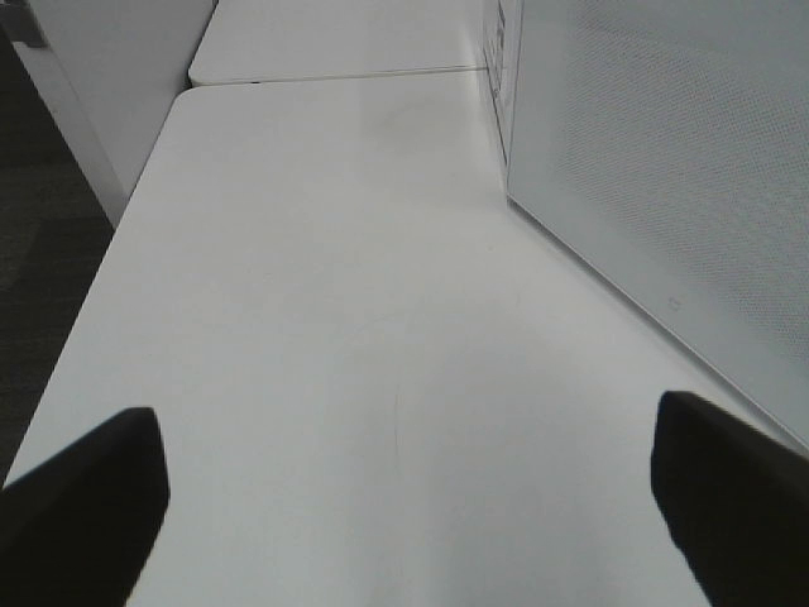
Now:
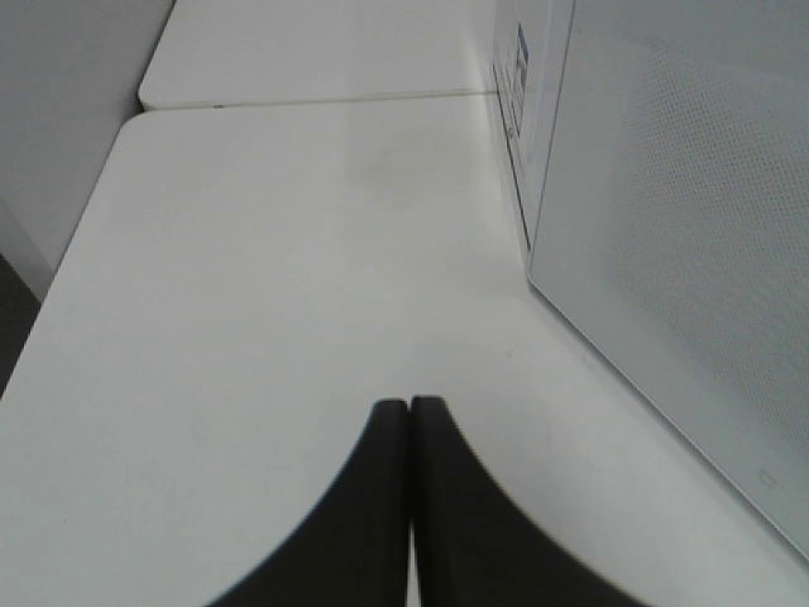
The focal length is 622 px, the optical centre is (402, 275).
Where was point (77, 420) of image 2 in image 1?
[156, 296]
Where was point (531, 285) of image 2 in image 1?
[509, 199]
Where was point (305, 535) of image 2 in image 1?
on the gripper
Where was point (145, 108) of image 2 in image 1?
[194, 84]
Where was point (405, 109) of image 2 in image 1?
[410, 82]
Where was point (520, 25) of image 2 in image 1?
[499, 2]
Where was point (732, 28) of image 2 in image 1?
out of view
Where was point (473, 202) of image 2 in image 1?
[465, 148]
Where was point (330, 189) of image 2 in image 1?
[349, 140]
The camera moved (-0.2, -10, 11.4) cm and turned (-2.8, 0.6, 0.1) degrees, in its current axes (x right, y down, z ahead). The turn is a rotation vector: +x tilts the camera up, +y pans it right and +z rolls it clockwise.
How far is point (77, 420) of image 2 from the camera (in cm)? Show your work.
In image 1: (156, 296)
Lens distortion: small
Corrected for the turn = (156, 296) rotated by (2.8, -0.6, -0.1) degrees = (149, 266)
Shift in y = 266 − 420 = -154 px
Pixels from centre = 266 − 275 = -9 px
Depth = (focal length × move down − pixels from centre × move ahead) ÷ shift = (622 × (-10) − (-9) × 11.4) ÷ (-154) = (-6220 − (-102.6)) ÷ (-154) = -6117.4 ÷ (-154) = 39.7 cm
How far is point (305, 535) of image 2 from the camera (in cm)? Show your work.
In image 1: it moves with the camera, so can't triangulate
Depth ≈ 7.5 cm
